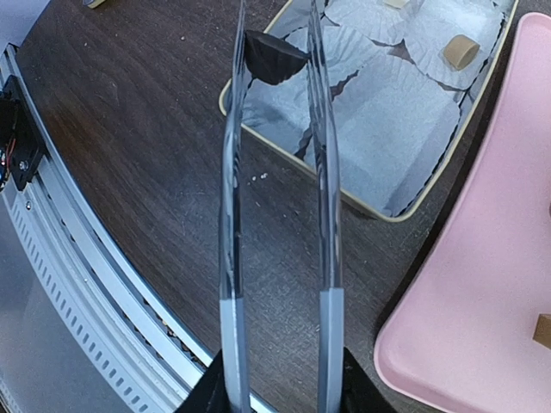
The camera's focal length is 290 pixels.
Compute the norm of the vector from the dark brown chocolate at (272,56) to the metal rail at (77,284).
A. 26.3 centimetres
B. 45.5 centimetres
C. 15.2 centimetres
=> A
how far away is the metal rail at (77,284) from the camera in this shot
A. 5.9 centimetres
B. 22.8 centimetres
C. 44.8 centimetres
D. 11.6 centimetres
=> B
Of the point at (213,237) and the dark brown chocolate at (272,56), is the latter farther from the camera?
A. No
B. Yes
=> A
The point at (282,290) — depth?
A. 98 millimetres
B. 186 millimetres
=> B
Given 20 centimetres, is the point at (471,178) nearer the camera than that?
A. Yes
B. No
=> A
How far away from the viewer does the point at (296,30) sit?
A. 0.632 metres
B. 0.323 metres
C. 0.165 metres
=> C
